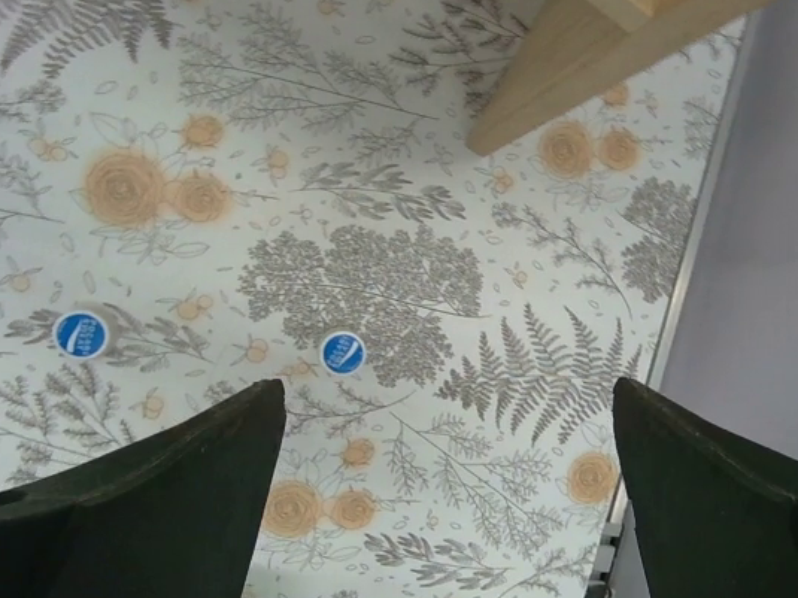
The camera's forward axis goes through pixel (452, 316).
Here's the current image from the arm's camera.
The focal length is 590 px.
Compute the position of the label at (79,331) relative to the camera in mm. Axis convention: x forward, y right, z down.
(325, -209, 8)

